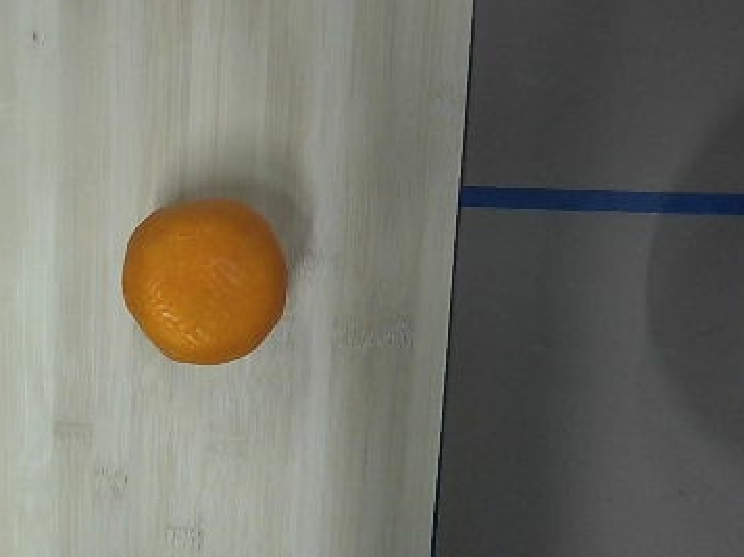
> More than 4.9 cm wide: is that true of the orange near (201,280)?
yes
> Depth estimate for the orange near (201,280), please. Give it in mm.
389 mm
